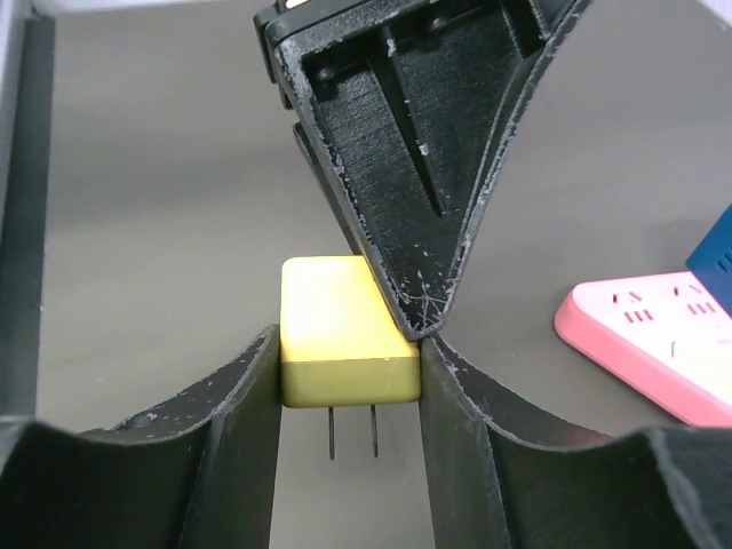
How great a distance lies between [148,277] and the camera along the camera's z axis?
0.942 ft

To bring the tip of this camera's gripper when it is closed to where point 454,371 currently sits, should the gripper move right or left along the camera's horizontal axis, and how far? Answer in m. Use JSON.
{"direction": "right", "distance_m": 0.024}

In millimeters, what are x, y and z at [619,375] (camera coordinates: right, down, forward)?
(150, 57, 262)

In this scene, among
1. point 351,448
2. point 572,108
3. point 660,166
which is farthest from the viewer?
point 572,108

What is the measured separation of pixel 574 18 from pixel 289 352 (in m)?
0.112

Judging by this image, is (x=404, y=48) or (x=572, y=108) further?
(x=572, y=108)

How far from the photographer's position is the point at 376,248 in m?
0.120

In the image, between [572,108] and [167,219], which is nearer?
[167,219]

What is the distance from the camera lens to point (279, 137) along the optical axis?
362mm

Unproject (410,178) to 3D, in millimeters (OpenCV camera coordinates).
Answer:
(11, -26, 117)

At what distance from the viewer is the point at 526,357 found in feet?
0.906

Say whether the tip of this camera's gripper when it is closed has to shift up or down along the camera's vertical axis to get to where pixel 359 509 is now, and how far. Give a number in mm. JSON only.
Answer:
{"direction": "down", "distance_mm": 97}

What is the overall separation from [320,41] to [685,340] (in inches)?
9.99

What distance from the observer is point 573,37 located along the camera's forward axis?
472mm

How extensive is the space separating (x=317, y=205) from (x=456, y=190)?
0.219 meters

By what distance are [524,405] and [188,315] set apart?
0.236m

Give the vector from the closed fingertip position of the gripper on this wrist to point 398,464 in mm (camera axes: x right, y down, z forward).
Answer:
(21, 80, 90)

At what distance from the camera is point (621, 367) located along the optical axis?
10.11 inches

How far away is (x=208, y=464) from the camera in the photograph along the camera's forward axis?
68mm

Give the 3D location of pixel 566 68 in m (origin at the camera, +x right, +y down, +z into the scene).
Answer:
(0.200, -0.209, 0.441)

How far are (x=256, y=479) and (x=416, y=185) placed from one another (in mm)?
81

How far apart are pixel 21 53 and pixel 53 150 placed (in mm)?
152

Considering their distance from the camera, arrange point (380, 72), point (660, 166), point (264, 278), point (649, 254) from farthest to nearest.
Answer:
point (660, 166) → point (649, 254) → point (264, 278) → point (380, 72)

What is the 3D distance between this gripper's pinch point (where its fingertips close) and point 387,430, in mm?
119

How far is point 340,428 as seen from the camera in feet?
0.810

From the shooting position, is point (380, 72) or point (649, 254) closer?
point (380, 72)

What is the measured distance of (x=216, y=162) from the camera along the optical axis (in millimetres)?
343
